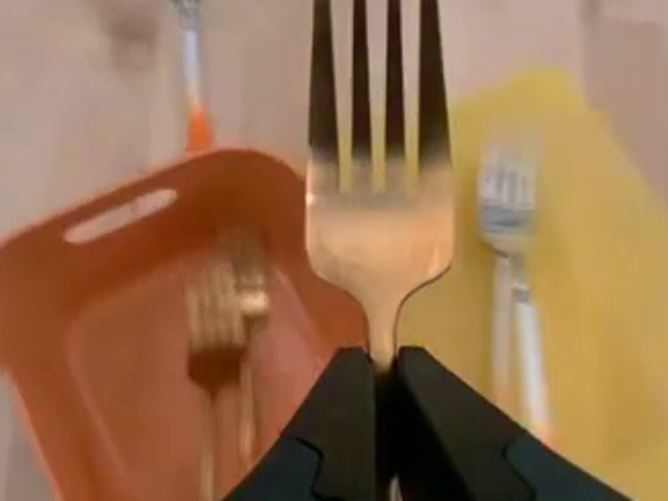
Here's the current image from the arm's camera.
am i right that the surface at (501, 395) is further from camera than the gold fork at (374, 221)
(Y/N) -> Y
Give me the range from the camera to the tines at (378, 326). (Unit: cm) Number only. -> 10.4
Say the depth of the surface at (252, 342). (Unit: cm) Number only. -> 31.3
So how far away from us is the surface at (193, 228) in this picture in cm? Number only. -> 29.8
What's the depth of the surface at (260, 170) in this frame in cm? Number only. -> 27.0
